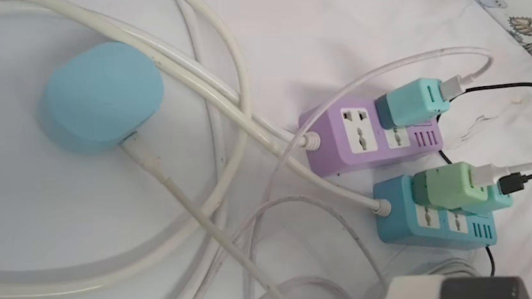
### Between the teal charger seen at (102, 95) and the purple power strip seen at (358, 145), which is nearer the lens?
the teal charger

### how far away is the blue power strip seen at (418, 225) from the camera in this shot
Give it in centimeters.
35.0 cm

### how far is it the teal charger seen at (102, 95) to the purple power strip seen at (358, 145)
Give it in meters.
0.179 m

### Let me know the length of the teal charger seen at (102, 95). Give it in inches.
2.4 in

